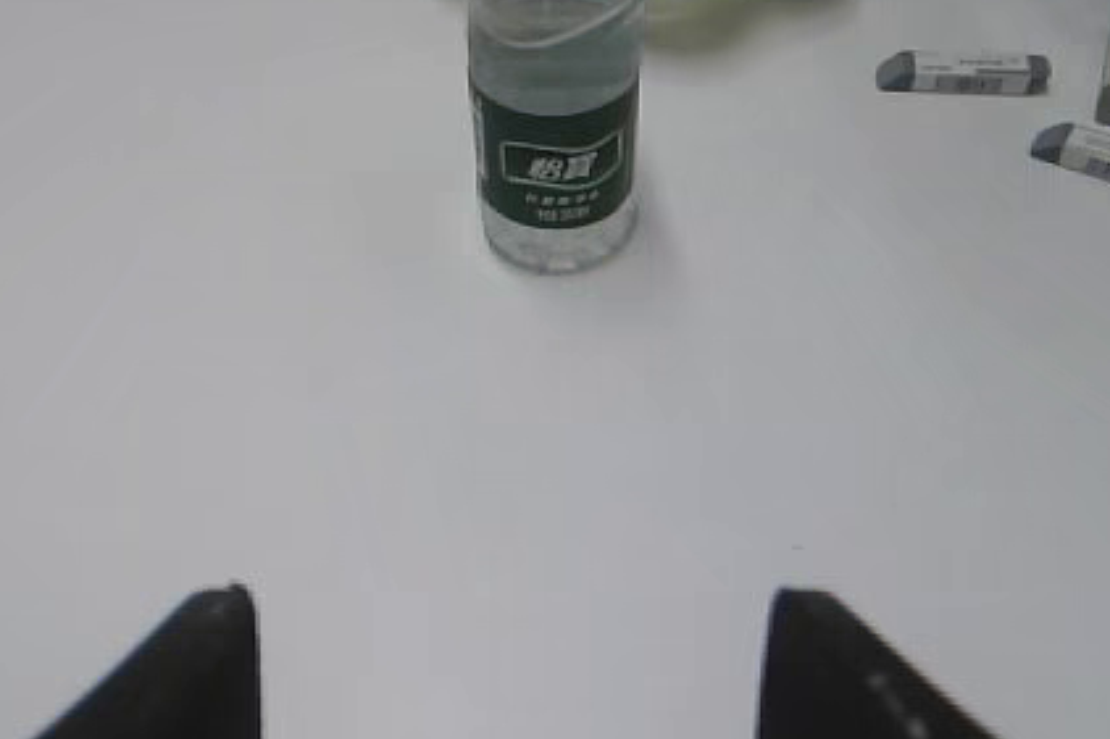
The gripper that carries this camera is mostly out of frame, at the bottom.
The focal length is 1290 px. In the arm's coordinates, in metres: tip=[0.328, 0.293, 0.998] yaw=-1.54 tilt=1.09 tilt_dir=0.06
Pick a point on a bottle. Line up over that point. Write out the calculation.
Bottle: pixel (556, 69)
Spot straight below the gripper: below the picture
Error right in the picture ≈ 0.013 m
Error up in the picture ≈ 0.284 m
Picture right, in the arm's axes = (cos(yaw), sin(yaw)) = (cos(-1.54), sin(-1.54)) = (0.031, -1.000)
Picture up, in the arm's axes = (-sin(yaw), cos(yaw)) = (1.000, 0.031)
Move = error right * picture right + error up * picture up = 0.013 * (0.031, -1.000) + 0.284 * (1.000, 0.031) = (0.284, -0.004) m
New position = tip + move = (0.328, 0.293) + (0.284, -0.004) = (0.612, 0.289) m
Distance to move = sqrt(0.284^2 + (-0.004)^2) = 0.284 m
Lined up before the move (within 0.02 m)? 0.284 >= 0.02, so no
